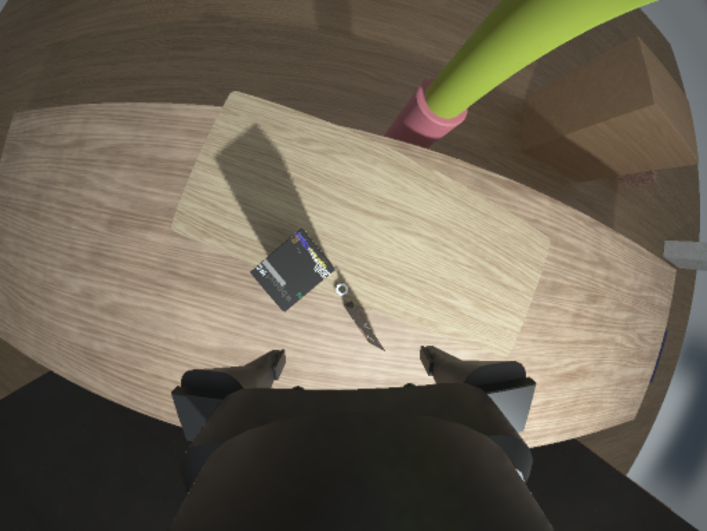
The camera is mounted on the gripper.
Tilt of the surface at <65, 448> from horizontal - 90 degrees
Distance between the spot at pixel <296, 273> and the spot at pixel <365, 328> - 16.3 centimeters
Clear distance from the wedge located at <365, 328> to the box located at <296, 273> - 6.5 centimeters
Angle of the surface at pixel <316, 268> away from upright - 90 degrees
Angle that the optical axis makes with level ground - 81 degrees
